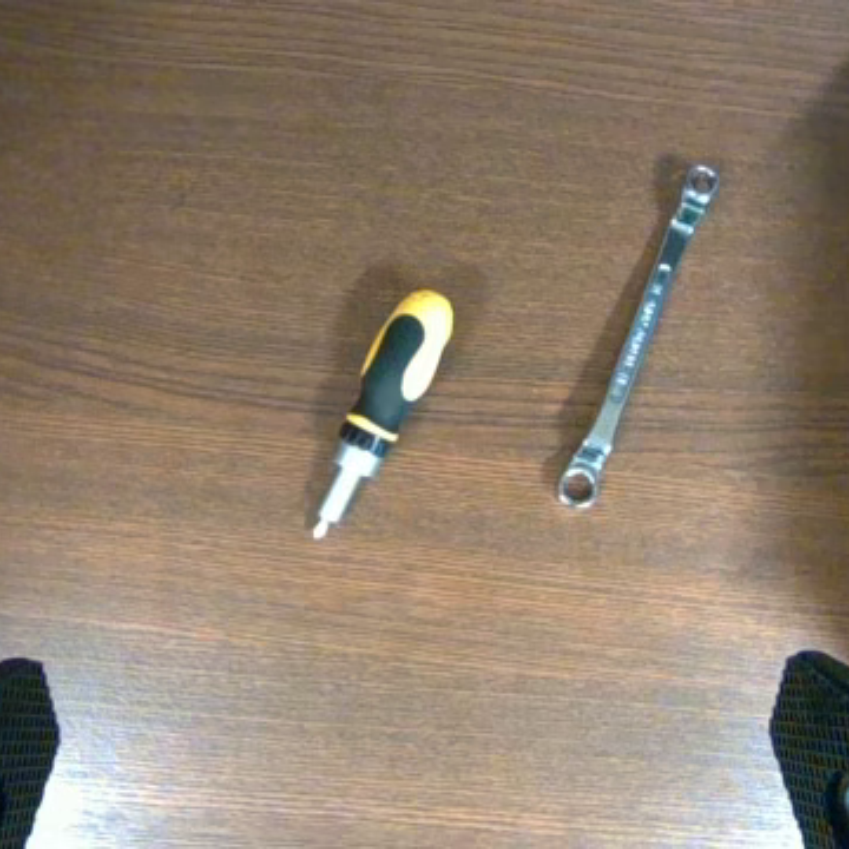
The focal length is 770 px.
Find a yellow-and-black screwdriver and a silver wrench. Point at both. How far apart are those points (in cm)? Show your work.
Yellow-and-black screwdriver: at (413, 333), depth ≈ 32.6 cm
Silver wrench: at (583, 472), depth ≈ 34.5 cm
Difference in the image plane ≈ 9.7 cm
Depth difference = 34.5 - 32.6 = 1.9 cm
Straight-line distance = sqrt(difference in the image plane^2 + depth difference^2) = sqrt(9.7^2 + 1.9^2) = 9.9 cm
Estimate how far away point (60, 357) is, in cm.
36.1
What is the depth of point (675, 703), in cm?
34.2
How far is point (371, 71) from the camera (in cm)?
36.8
